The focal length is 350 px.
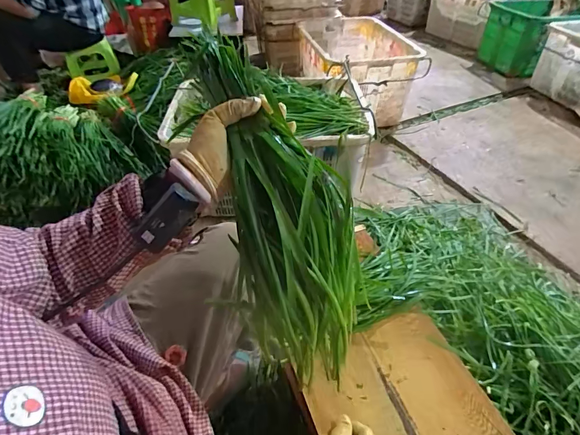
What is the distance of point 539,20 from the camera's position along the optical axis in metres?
2.032

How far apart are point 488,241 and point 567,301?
0.270 meters

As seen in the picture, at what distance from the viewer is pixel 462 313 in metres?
0.859

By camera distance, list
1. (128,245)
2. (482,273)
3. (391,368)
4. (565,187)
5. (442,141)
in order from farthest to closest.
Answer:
(442,141)
(565,187)
(482,273)
(391,368)
(128,245)

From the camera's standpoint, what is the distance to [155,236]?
0.345m

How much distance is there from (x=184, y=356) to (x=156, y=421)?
0.147m

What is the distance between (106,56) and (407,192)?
1.887 metres

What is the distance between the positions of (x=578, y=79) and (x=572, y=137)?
1.282 ft

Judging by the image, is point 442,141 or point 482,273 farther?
point 442,141

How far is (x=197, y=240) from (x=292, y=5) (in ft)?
5.860

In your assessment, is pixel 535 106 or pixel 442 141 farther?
pixel 535 106

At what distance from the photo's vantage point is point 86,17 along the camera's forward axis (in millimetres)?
1826

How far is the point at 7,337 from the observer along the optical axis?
0.854ft

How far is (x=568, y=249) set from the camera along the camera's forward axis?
122.7 centimetres

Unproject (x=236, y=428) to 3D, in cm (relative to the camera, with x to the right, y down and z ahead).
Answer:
(-11.8, 46.9, 77.0)

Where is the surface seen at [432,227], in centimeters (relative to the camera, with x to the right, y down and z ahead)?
(51.1, 3.6, 124.5)

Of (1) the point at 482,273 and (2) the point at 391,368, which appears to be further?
(1) the point at 482,273

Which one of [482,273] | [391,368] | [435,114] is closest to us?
[391,368]

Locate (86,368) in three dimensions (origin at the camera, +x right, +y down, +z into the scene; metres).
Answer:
(-0.178, 0.132, 0.304)

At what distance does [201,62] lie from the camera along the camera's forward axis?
17.55 inches

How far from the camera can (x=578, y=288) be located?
107.1 cm

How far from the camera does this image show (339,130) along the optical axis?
104.6 cm

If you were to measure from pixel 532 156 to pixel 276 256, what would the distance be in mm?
1706
